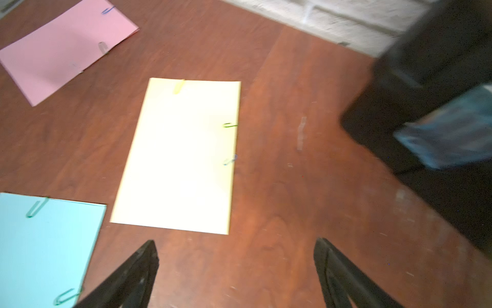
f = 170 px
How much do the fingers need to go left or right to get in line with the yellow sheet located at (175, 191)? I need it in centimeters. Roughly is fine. 8 centimeters left
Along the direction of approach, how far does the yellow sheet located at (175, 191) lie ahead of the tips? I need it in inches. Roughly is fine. 5 inches
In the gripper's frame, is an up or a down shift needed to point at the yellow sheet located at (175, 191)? down
